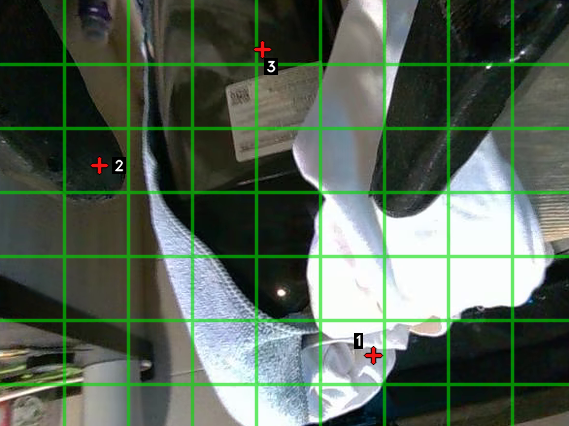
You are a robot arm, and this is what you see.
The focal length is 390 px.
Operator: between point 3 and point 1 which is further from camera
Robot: Farther: point 1
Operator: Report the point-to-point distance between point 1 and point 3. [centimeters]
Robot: Approximately 22.3 cm.
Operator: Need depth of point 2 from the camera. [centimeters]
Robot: Roughly 9.1 cm from the viewpoint.
